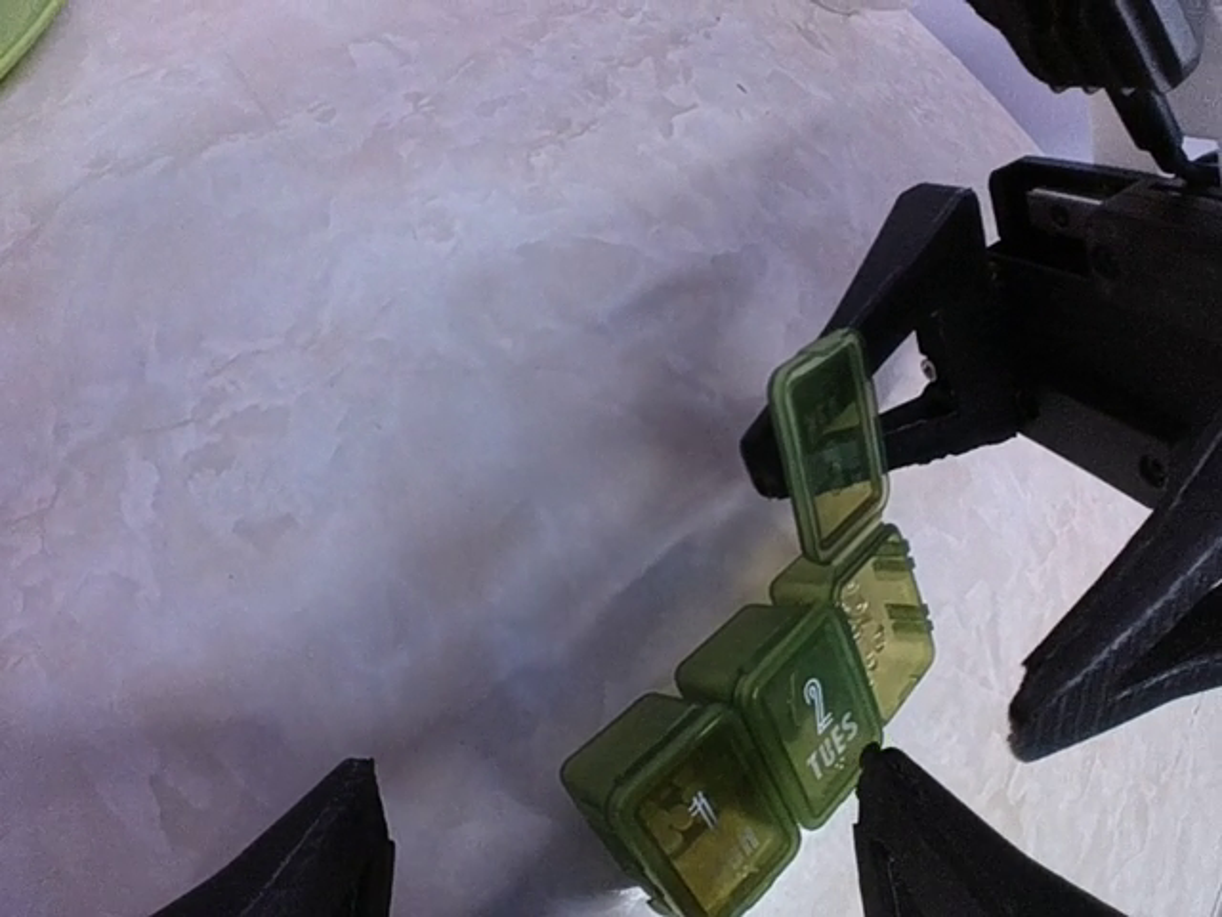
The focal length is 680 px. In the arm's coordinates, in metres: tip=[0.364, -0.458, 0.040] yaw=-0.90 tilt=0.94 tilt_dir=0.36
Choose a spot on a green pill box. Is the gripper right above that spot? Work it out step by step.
Green pill box: at (766, 736)
Going straight down, the gripper lands at: (620, 793)
Gap right in the picture ~ 0.028 m
Gap up in the picture ~ 0.007 m
Picture right, in the arm's axes = (cos(yaw), sin(yaw)) = (cos(-0.90), sin(-0.90)) = (0.622, -0.783)
Picture up, in the arm's axes = (-sin(yaw), cos(yaw)) = (0.783, 0.622)
Move = gap right * picture right + gap up * picture up = 0.028 * (0.622, -0.783) + 0.007 * (0.783, 0.622) = (0.023, -0.018) m
New position = tip + move = (0.364, -0.458) + (0.023, -0.018) = (0.387, -0.476) m
Length of the move = sqrt(0.023**2 + (-0.018)**2) = 0.029 m
Lined up (within 0.02 m)? 0.029 >= 0.02, so no
